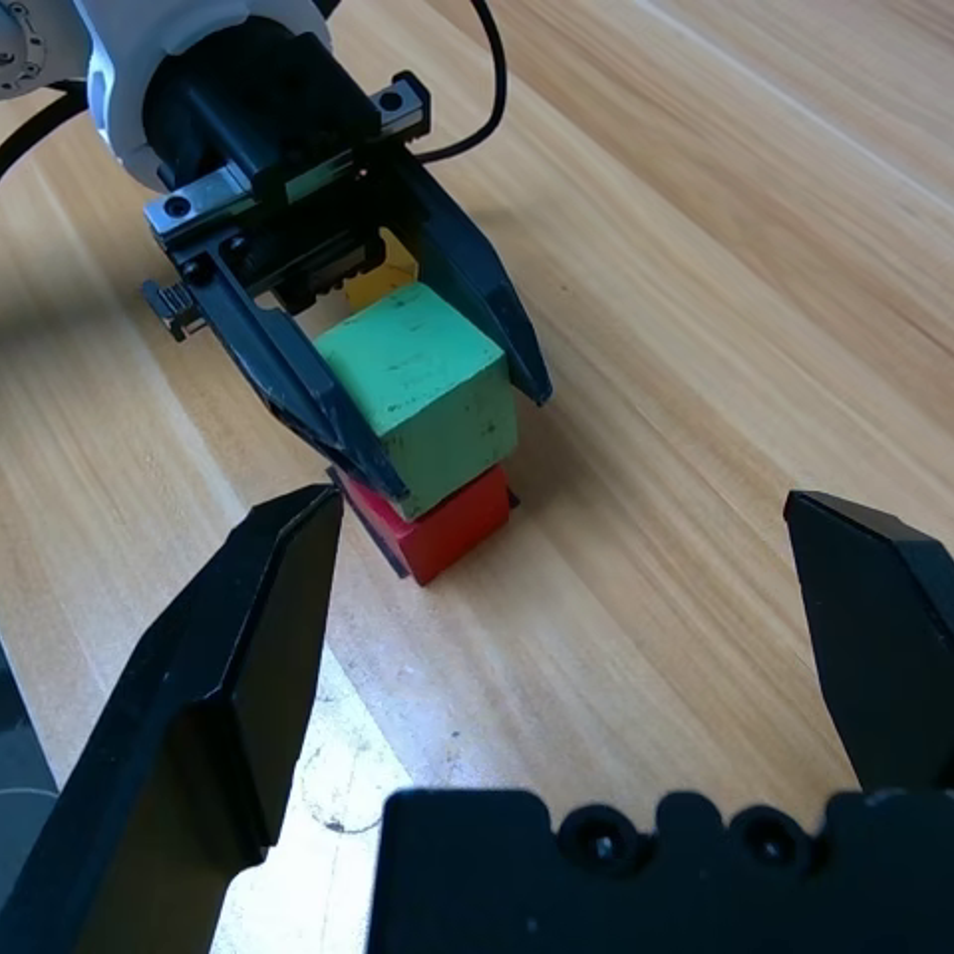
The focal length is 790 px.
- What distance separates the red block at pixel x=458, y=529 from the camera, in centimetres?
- 25.3 centimetres
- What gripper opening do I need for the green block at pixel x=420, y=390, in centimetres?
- 3.9 centimetres
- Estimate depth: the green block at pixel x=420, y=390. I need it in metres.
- 0.199 metres
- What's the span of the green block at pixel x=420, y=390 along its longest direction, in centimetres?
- 5.7 centimetres
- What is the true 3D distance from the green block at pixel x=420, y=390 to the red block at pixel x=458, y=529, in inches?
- 2.6 inches
